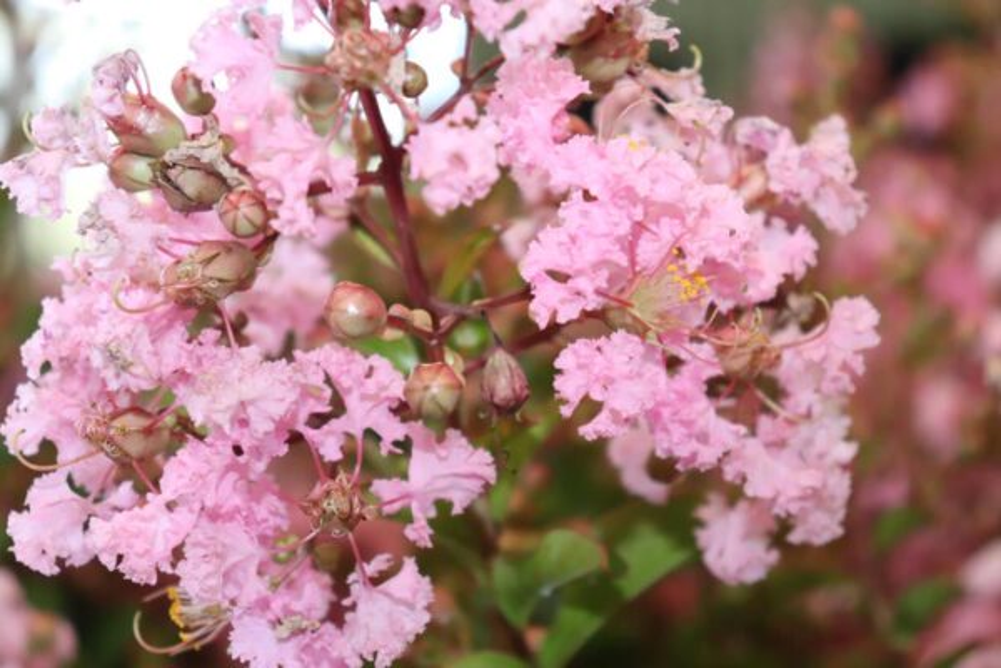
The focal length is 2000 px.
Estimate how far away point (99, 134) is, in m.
0.24
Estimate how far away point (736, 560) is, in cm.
27.2
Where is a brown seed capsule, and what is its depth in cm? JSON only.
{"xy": [211, 274], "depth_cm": 24.0}
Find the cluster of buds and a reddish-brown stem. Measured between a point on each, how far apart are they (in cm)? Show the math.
Cluster of buds: pixel (184, 159), depth ≈ 23.9 cm
Reddish-brown stem: pixel (397, 202), depth ≈ 25.9 cm
Gap in the image plane ≈ 2.5 cm
Depth gap = 25.9 - 23.9 = 2.0 cm
Straight-line distance = √(gap in the image plane² + depth gap²) = √(2.5² + 2.0²) = 3.2 cm
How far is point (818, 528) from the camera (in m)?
0.27
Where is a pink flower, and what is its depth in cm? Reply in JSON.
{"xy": [809, 169], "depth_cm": 27.0}
